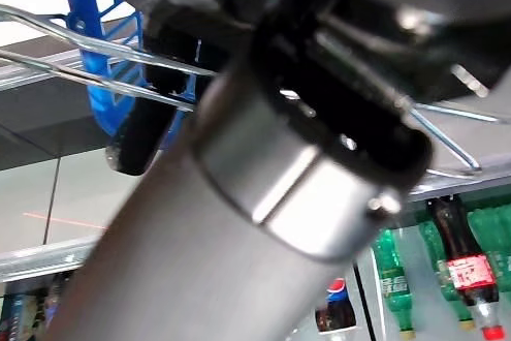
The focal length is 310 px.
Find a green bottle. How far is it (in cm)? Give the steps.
Location: (394, 288)
Opposite edges: (381, 289), (407, 282)
Apparent size = sqrt((407 - 381)^2 + (289 - 282)^2) = 27 px
Real size ≈ 5.6 cm
Depth = focal length * real size / apparent size = 310 * 5.6 / 27 = 64.3 cm
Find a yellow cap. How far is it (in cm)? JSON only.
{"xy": [409, 335], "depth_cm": 62.5}
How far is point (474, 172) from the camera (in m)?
0.478
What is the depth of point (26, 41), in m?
0.706
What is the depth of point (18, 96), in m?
0.685
